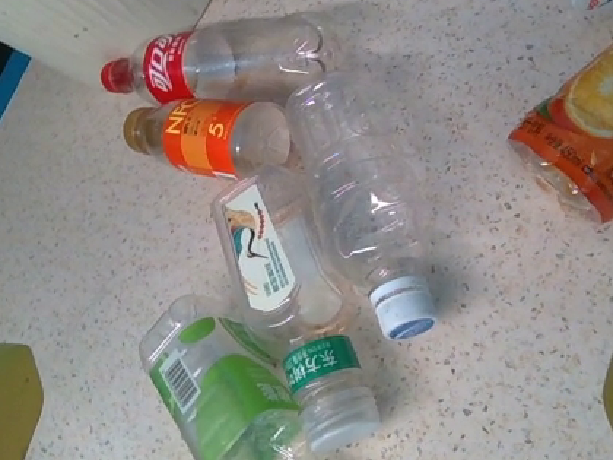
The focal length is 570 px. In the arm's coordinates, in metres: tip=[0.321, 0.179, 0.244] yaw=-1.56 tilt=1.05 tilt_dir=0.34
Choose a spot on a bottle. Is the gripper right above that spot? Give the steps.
Bottle: pixel (596, 142)
Spot straight below the gripper: (560, 437)
Error right in the image ≈ 0.048 m
Error up in the image ≈ 0.115 m
Image right, in the arm's axes = (cos(yaw), sin(yaw)) = (cos(-1.56), sin(-1.56)) = (0.011, -1.000)
Image up, in the arm's axes = (-sin(yaw), cos(yaw)) = (1.000, 0.011)
Move = error right · image right + error up · image up = 0.048 · (0.011, -1.000) + 0.115 · (1.000, 0.011) = (0.116, -0.047) m
New position = tip + move = (0.321, 0.179) + (0.116, -0.047) = (0.437, 0.132) m
Distance to move = √(0.116² + (-0.047)²) = 0.125 m
Lined up (within 0.02 m)? 0.125 ≥ 0.02, so no
